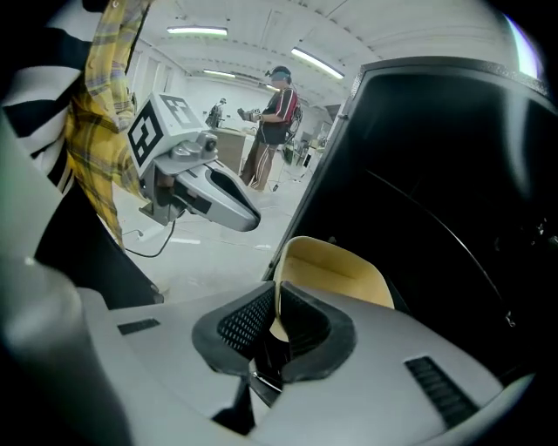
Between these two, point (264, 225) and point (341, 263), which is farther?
point (264, 225)

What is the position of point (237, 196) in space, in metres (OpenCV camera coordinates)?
(-0.057, -0.035, 0.174)

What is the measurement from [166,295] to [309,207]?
36.50 inches

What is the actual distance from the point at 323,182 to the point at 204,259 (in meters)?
0.97

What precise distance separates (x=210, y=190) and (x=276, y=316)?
14.0 cm

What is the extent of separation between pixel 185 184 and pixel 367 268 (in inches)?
9.74

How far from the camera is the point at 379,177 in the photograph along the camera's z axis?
0.715ft

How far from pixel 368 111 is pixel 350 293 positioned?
276 mm

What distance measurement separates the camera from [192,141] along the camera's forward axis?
0.12 meters

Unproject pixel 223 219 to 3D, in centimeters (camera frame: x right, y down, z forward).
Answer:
(-6.3, -0.3, 14.2)

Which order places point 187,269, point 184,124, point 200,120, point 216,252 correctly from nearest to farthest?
point 184,124 → point 200,120 → point 187,269 → point 216,252

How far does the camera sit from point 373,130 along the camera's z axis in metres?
0.16

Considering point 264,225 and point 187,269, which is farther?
point 264,225

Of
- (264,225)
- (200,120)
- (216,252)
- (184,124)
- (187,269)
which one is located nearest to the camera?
(184,124)

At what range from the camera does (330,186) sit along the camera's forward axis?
22.8 cm

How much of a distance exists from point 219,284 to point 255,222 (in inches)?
32.72

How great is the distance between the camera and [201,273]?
783 millimetres

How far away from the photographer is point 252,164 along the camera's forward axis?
5.013 ft

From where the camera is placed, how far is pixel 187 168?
12.0cm

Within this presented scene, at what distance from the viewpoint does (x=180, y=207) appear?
14.9 cm

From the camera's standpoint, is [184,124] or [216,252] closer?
[184,124]

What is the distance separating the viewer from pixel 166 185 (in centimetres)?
11.4

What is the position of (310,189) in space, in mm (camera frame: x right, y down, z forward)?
(60, -62, 246)
